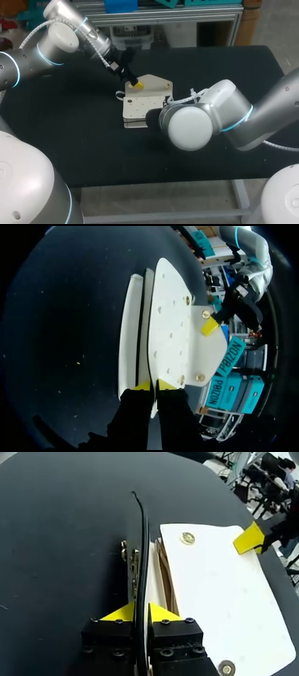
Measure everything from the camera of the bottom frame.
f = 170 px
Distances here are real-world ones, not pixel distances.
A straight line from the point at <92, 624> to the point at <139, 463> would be 45.4cm long.
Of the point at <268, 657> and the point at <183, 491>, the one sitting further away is the point at <183, 491>.
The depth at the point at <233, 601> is 15.6cm.
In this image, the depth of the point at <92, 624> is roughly 8.8cm.
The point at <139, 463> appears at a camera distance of 41.9cm.
